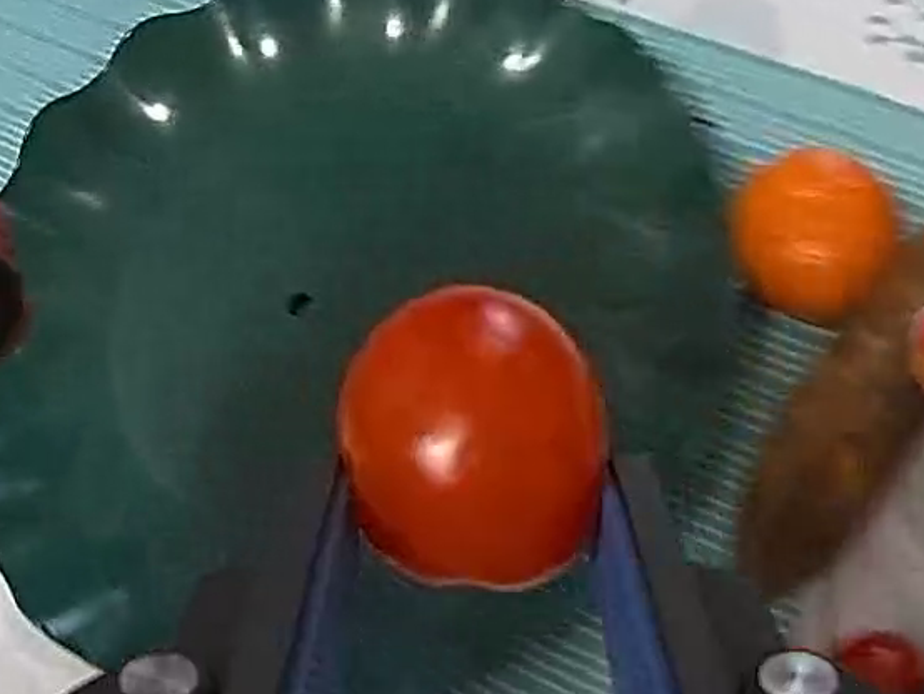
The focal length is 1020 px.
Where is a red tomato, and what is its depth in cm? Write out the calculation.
Location: (472, 422)
Edges: (472, 287), (472, 584)
Span in pixels = 584 - 287 = 297 px
Physical span: about 3.5 cm
Distance from the camera = focal length * physical span / span in pixels = 1020 * 3.5 / 297 = 12.0 cm
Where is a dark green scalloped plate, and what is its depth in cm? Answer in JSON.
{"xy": [287, 159], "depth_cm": 32.4}
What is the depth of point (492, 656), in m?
0.220
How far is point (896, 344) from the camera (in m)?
0.226
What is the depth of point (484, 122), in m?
0.315
